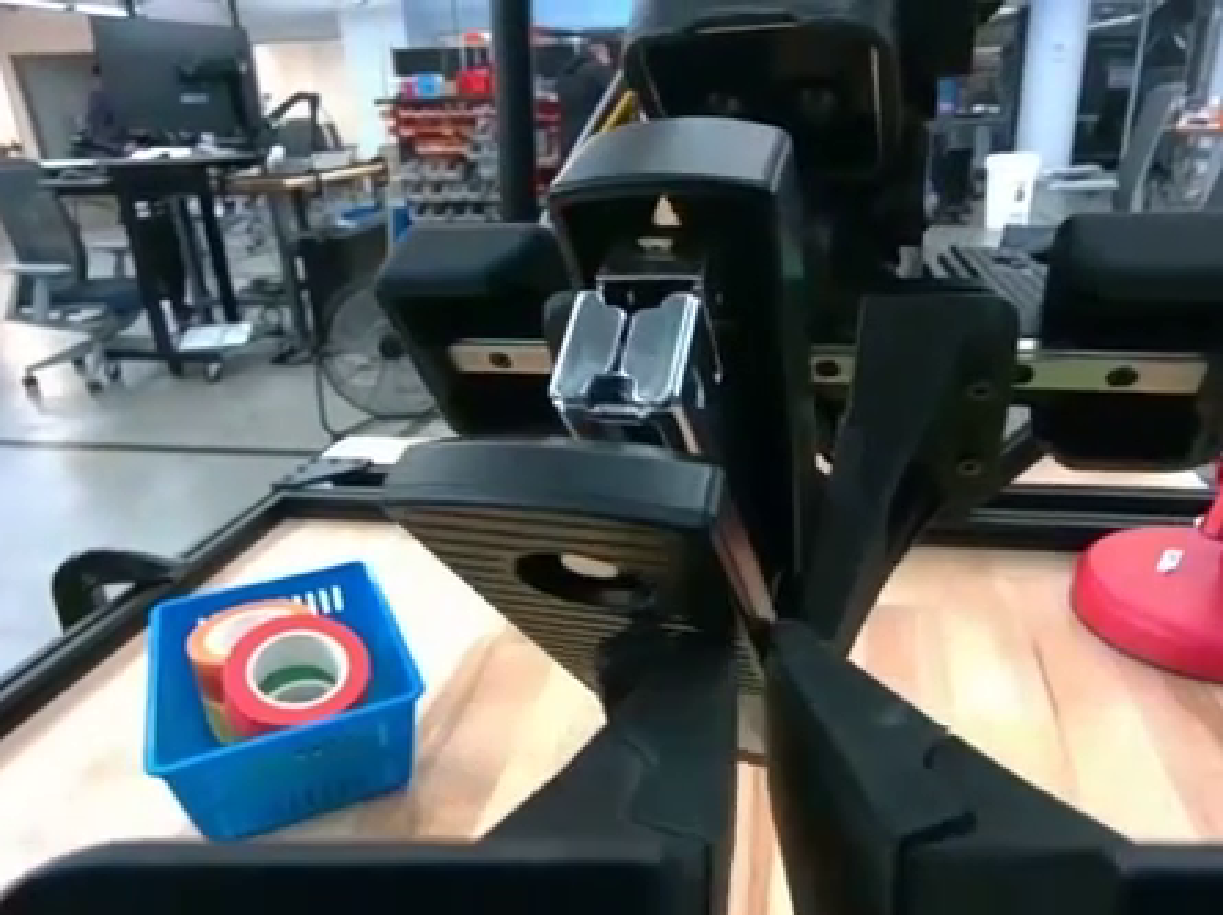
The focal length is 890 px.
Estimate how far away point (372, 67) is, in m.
4.140
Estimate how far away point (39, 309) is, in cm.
363.4
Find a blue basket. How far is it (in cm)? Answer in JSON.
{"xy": [254, 784], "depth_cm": 38.5}
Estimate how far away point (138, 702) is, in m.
0.527
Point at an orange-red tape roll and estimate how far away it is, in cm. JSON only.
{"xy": [295, 674], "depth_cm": 43.0}
